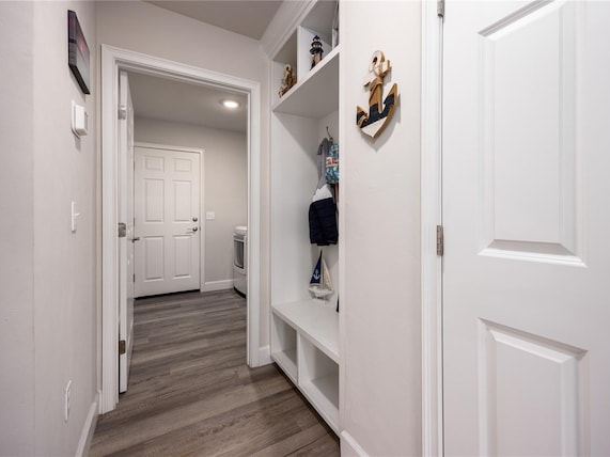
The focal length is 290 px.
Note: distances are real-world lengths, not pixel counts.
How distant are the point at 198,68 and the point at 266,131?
58cm

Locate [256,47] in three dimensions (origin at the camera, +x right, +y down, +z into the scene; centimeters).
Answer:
(-35, -133, 216)

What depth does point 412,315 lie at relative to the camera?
0.96 m

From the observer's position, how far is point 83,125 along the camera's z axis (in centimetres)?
126

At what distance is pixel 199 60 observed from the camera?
6.49 ft

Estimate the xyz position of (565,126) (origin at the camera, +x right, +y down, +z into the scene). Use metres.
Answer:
(0.57, -0.22, 0.61)

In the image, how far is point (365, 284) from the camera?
1176 mm

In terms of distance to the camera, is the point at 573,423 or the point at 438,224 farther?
the point at 438,224

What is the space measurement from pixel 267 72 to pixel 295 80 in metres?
0.33

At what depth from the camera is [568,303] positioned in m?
0.60

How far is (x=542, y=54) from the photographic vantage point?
640mm

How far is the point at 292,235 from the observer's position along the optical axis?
2227 mm

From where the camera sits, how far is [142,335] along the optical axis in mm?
2718

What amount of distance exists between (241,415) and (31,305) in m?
1.24

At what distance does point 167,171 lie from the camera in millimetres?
4084

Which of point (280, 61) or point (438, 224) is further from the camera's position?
point (280, 61)

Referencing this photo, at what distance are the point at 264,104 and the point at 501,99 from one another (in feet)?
5.75

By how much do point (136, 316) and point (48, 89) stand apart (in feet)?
9.44

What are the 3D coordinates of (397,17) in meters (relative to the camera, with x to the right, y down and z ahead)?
(0.32, -0.73, 0.99)

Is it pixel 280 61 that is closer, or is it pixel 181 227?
pixel 280 61

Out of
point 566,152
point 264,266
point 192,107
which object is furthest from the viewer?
point 192,107

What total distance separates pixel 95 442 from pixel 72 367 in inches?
24.0

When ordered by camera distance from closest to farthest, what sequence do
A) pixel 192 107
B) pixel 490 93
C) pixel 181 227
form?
1. pixel 490 93
2. pixel 192 107
3. pixel 181 227
